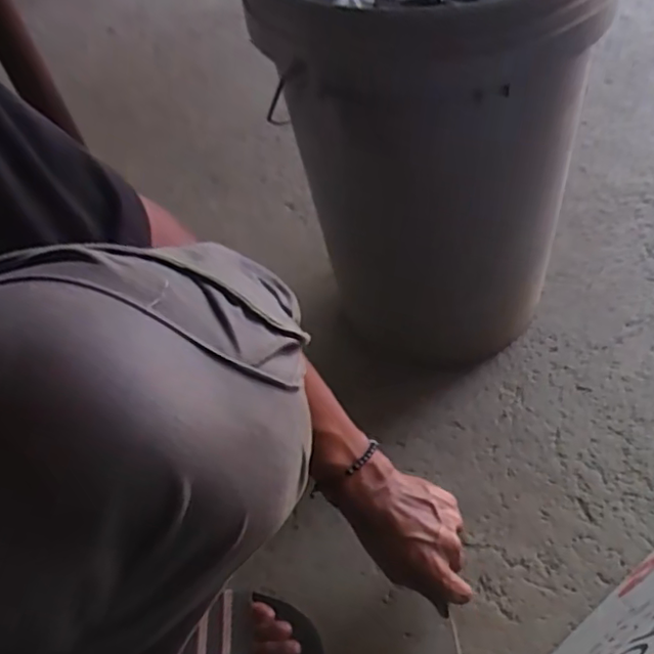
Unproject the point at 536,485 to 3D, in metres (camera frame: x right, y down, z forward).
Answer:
(0.224, 0.169, 0.608)

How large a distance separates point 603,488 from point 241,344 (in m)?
0.505

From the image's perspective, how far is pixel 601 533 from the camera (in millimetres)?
557

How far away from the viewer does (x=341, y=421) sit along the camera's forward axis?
47.8 cm

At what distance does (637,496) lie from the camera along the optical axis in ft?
1.899

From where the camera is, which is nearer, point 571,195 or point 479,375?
point 479,375

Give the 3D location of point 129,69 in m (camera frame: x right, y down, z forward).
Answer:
(-0.390, -0.503, 1.492)

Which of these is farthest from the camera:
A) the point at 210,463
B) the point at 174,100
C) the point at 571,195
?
the point at 174,100

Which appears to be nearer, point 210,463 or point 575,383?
point 210,463

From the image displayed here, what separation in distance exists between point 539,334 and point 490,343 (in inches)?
2.62

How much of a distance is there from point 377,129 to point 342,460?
0.917 ft

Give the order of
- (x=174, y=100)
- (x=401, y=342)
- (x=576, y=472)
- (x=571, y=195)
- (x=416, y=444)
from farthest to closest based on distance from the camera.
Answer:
1. (x=174, y=100)
2. (x=571, y=195)
3. (x=401, y=342)
4. (x=416, y=444)
5. (x=576, y=472)

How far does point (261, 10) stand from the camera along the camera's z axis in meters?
0.528

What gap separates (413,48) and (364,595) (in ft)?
1.496

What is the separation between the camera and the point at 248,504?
22.5cm

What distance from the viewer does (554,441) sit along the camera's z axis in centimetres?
64.2

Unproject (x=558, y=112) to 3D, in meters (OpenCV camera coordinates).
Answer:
(0.198, -0.173, 0.544)

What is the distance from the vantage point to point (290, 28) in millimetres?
505

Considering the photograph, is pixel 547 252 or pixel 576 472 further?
pixel 547 252

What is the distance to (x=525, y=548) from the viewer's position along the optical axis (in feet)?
1.840

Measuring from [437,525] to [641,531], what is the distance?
23.0 centimetres

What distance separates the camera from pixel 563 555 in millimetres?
549

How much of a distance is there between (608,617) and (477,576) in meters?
0.128
